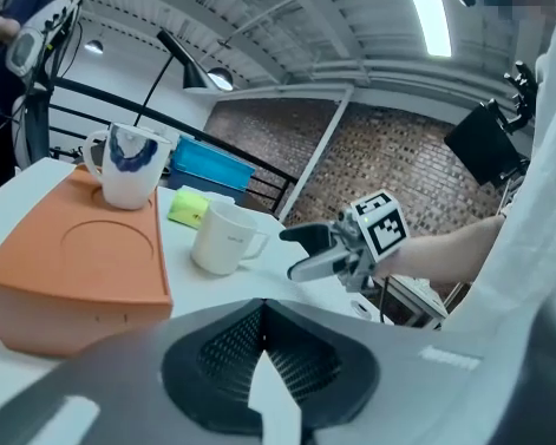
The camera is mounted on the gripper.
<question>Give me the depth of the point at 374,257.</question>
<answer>It's about 238 mm away.</answer>
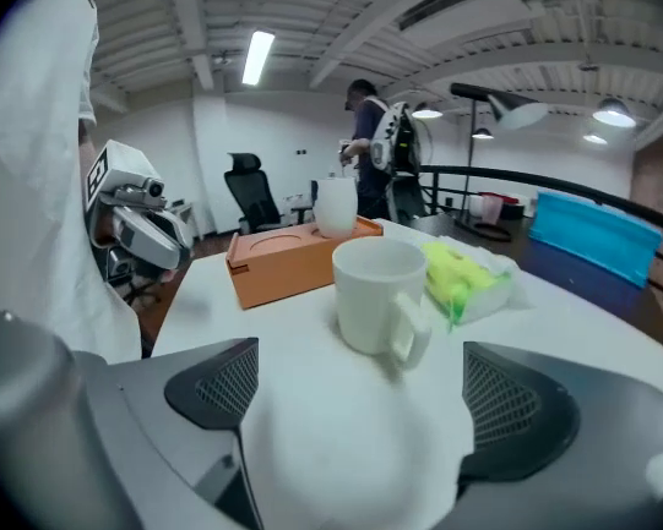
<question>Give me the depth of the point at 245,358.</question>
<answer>It's about 75 mm away.</answer>
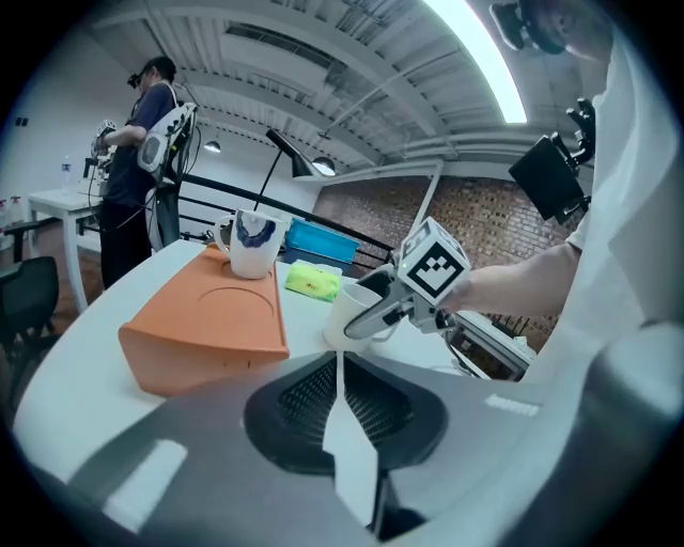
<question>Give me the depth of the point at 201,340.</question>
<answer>It's about 89 mm away.</answer>
